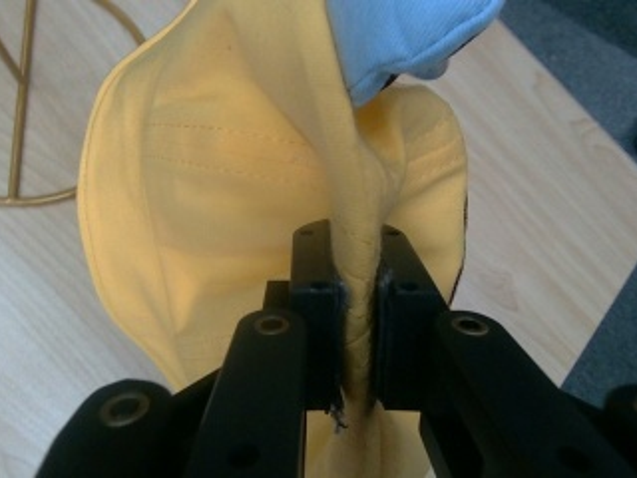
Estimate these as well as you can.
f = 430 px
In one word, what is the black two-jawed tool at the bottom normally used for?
Gripping

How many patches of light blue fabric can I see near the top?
Just one

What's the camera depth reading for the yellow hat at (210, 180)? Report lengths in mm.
145 mm

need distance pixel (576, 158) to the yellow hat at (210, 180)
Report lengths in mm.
347 mm

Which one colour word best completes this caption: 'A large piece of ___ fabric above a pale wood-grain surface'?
Yellow

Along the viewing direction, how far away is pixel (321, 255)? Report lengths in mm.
91 mm

